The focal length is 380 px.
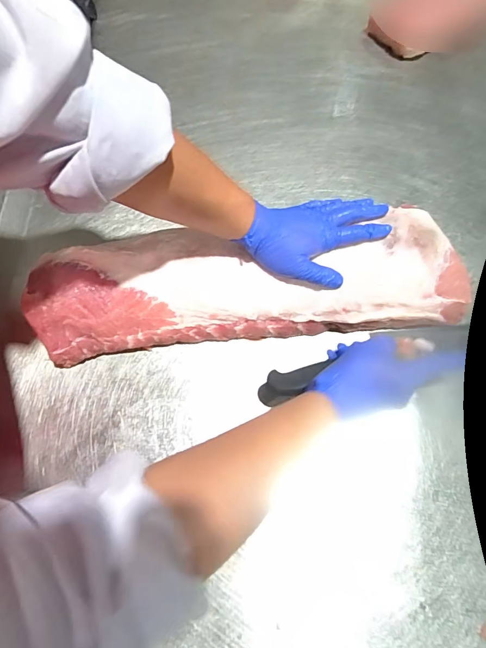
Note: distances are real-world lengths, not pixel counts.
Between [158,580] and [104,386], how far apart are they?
26.9 centimetres

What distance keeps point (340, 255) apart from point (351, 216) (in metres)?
0.051

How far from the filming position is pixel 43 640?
0.190 metres

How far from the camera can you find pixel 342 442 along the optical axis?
1.430ft

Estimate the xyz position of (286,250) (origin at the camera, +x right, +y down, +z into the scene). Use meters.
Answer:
(0.048, -0.081, 0.414)

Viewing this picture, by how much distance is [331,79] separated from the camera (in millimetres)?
662

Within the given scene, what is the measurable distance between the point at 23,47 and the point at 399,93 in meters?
0.625

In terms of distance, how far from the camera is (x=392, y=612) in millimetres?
367

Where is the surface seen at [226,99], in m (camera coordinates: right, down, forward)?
(-0.027, -0.381, 0.638)

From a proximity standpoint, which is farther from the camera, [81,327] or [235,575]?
[81,327]

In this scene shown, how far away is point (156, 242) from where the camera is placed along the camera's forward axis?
1.486 ft

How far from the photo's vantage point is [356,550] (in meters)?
0.392

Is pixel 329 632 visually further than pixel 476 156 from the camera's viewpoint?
No

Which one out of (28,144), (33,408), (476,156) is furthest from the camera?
(476,156)

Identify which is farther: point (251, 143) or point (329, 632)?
point (251, 143)

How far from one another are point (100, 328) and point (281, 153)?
393 mm

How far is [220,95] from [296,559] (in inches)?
27.08

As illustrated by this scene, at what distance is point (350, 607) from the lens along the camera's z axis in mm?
371

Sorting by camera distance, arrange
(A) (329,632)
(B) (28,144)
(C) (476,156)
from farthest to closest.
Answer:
1. (C) (476,156)
2. (A) (329,632)
3. (B) (28,144)

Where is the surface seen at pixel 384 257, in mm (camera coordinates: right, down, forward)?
(168, -79, 448)

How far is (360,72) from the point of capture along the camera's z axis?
2.192 feet

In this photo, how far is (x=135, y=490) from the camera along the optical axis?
0.833 feet

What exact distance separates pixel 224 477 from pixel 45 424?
267 millimetres
